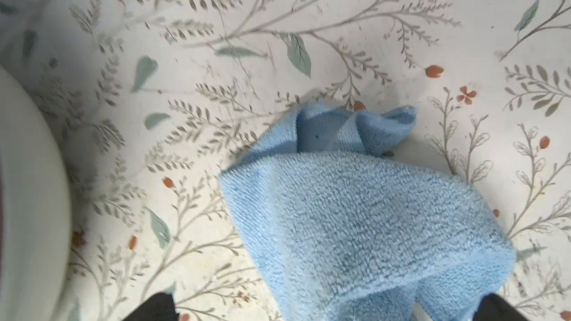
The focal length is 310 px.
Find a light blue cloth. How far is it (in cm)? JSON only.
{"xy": [365, 234], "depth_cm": 15.1}
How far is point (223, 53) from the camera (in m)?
0.24
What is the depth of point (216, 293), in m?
0.22
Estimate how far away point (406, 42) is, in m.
0.22
